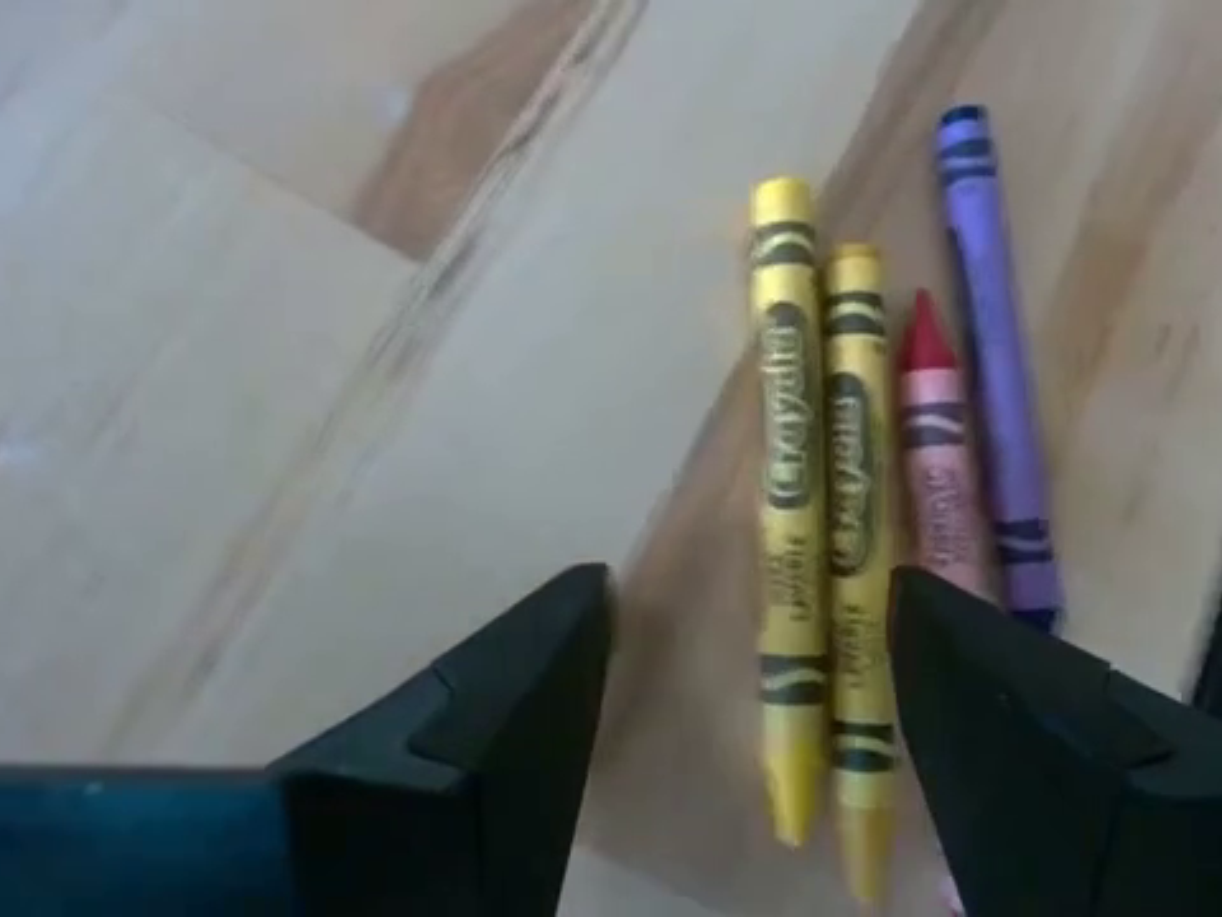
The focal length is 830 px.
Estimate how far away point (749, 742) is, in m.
0.112
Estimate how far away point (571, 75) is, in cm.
11.8
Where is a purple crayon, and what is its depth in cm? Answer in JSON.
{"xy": [968, 177], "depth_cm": 13.0}
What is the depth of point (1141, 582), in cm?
13.6
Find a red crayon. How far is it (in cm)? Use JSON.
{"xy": [940, 467], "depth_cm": 11.9}
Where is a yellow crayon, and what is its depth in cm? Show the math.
Location: (793, 661)
Endpoints: (782, 179), (798, 843)
Span in the image = √((798 - 782)² + (843 - 179)²) = 664 px
Actual span ≈ 9.0 cm
Distance from the camera = focal length × actual span / span in the image = 830 × 9.0 / 664 = 11.2 cm
